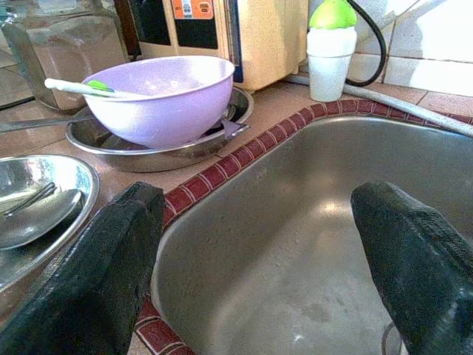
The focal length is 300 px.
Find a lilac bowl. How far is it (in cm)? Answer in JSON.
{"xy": [148, 122], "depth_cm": 22.9}
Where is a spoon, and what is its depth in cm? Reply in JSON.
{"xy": [35, 220], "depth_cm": 20.1}
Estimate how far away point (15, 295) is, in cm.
14.2
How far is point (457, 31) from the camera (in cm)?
31.3
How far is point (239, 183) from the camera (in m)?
0.256
